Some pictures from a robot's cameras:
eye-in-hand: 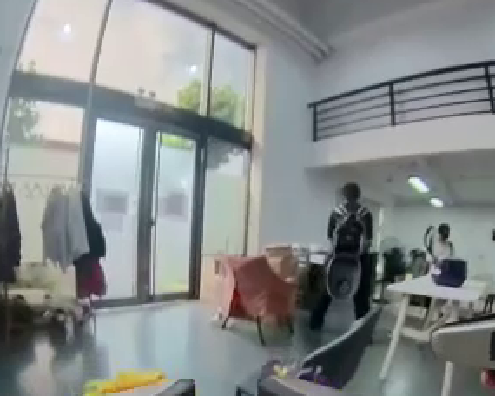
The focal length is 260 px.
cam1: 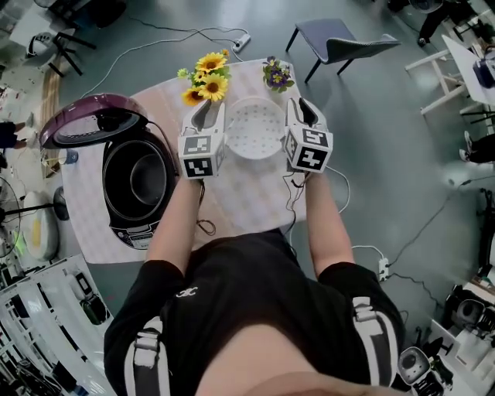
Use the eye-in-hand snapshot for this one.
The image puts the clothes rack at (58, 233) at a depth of 2.08 meters.
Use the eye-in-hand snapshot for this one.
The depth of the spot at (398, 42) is 4.02 meters.
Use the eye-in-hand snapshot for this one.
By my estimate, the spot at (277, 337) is 2.38 meters from the camera.
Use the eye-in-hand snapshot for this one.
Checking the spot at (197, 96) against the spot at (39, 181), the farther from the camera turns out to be the spot at (197, 96).
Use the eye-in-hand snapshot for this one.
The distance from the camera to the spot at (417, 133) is 3.70 meters.
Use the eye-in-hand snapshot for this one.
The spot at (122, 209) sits 3.01 meters from the camera.
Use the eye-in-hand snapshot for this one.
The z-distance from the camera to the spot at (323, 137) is 4.97 meters.
